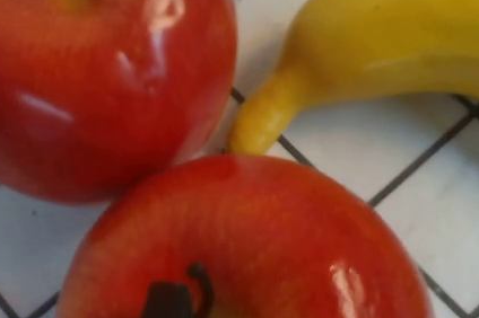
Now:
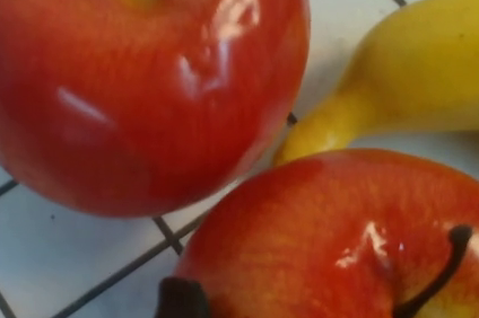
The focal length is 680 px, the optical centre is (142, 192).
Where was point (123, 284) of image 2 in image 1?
hidden
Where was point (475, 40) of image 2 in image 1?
[389, 10]
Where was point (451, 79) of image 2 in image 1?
[373, 48]
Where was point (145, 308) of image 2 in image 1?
hidden
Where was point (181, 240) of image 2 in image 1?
hidden
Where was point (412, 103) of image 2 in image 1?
[342, 72]
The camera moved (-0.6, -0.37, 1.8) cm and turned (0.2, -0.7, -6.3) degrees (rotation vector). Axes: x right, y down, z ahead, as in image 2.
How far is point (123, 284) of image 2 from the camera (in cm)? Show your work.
Same point in image 1: hidden, so can't triangulate
Depth ≈ 17.9 cm
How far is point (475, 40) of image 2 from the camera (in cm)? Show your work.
Same point in image 1: (389, 10)
Lens distortion: small
Without the rotation = (389, 10) rotated by (-0.2, 0.7, 6.3) degrees = (417, 40)
Parallax in x = 417 - 475 = -58 px
Pixels from centre = 417 - 142 = 275 px
Depth = (focal length · move right - pixels from centre · move ahead) / parallax = (680 · (-0.6) - 275 · 1.8) / (-58) = (-408 - 495) / (-58) = -903 / (-58) = 15.6 cm
